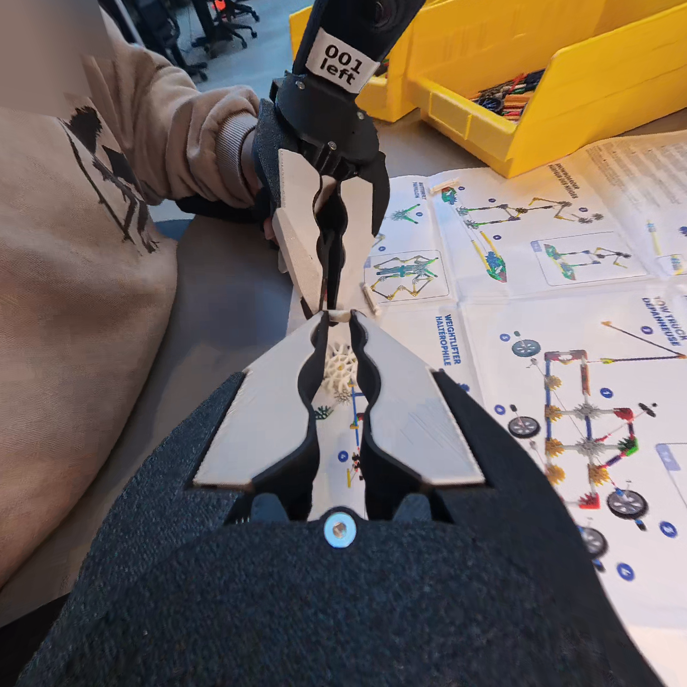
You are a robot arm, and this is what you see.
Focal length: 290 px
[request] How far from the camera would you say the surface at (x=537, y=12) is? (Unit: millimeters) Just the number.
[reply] 360
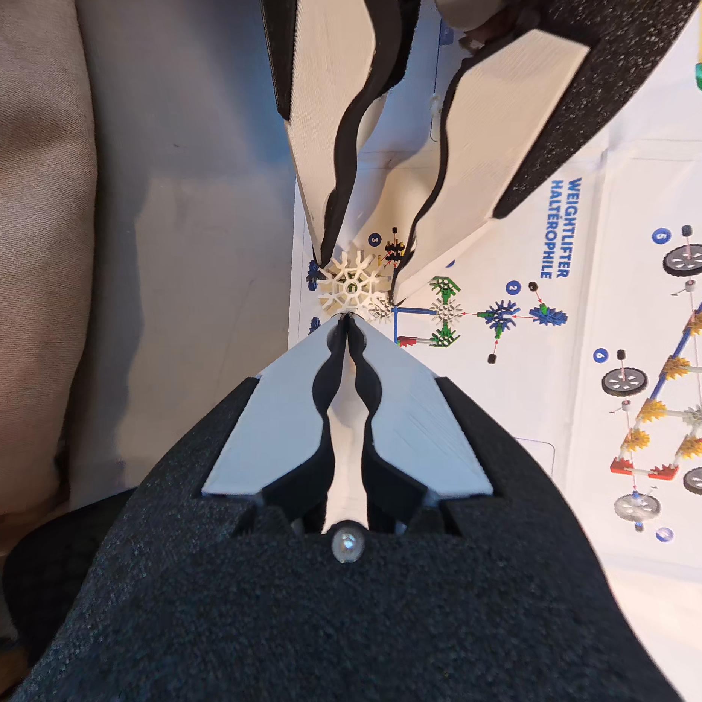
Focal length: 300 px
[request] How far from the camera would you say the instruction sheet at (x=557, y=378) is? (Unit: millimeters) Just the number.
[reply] 144
